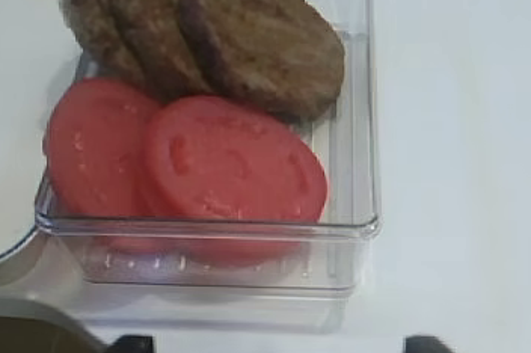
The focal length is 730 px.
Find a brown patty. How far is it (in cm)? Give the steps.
Pixel: (267, 50)
Edge pixels: (178, 14), (343, 69)
Size in pixels = √((343 - 178)² + (69 - 14)²) = 174 px
Actual size ≈ 8.8 cm
Distance from the camera = focal length × actual size / size in pixels = 730 × 8.8 / 174 = 36.9 cm
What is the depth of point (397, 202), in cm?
34.6
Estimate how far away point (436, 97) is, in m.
0.388
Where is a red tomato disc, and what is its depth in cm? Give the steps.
Pixel: (100, 118)
Edge pixels: (45, 142), (139, 150)
Size in pixels = √((139 - 45)² + (150 - 142)²) = 94 px
Actual size ≈ 4.1 cm
Distance from the camera = focal length × actual size / size in pixels = 730 × 4.1 / 94 = 31.8 cm
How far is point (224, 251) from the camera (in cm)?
29.3
